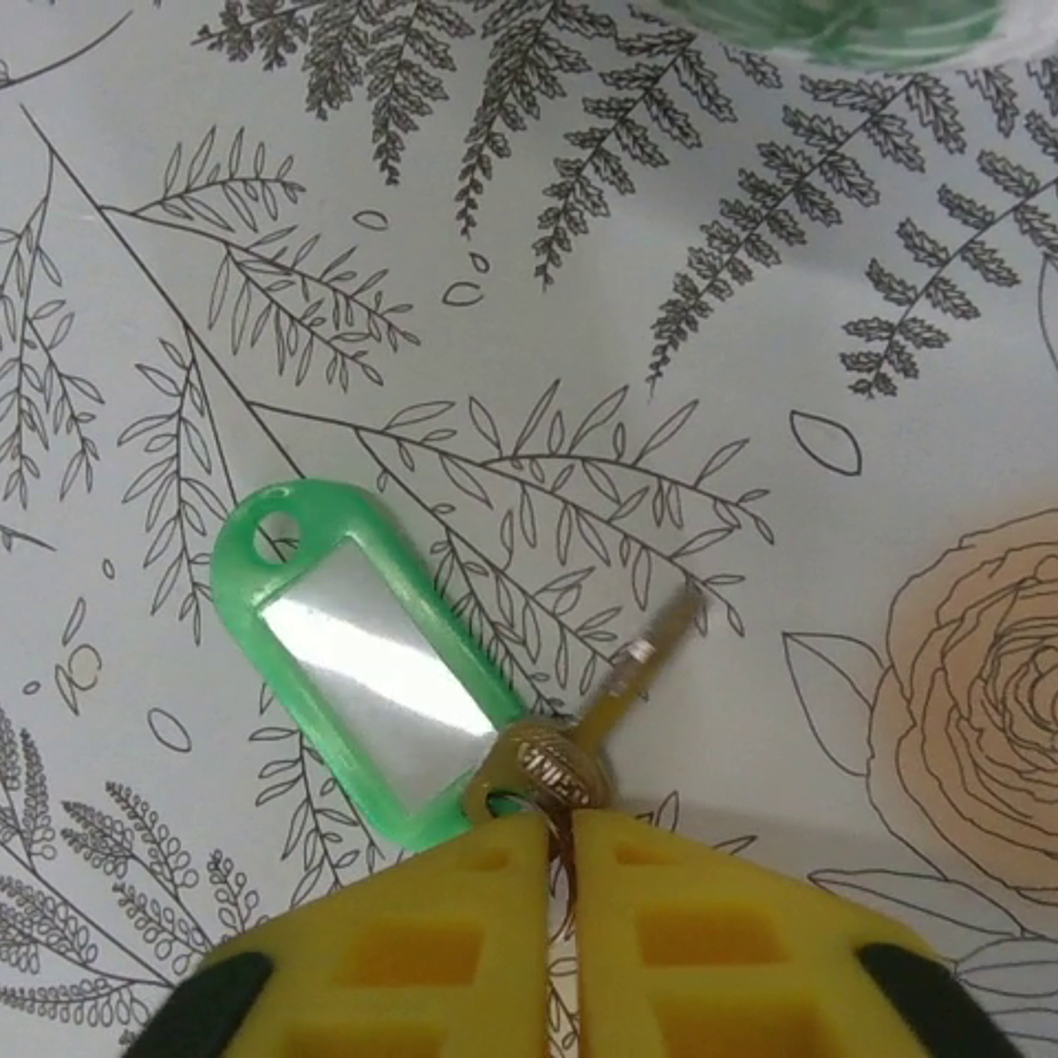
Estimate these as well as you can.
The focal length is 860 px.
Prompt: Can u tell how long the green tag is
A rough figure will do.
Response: roughly 46 millimeters

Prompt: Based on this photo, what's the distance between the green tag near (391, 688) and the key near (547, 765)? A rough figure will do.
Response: roughly 22 millimeters

